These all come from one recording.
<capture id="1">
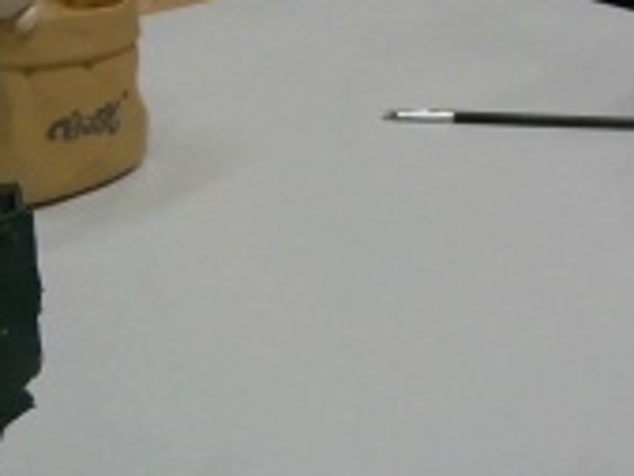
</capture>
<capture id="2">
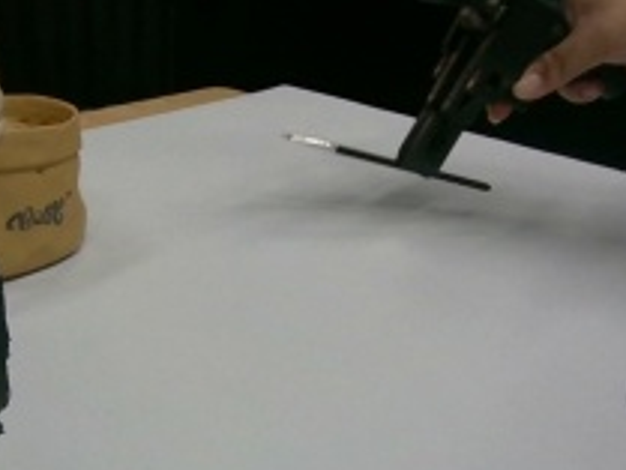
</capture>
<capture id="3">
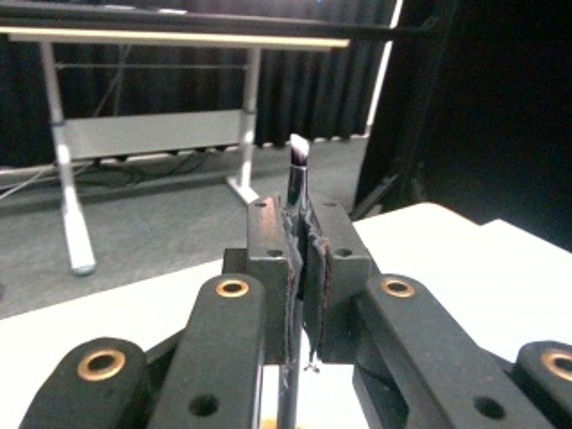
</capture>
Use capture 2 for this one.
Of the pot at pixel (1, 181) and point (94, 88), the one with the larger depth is point (94, 88).
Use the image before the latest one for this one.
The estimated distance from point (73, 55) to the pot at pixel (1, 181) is 231.6 cm.
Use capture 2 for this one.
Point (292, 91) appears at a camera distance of 76.5 cm.
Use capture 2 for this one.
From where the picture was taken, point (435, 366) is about 30.5 cm away.
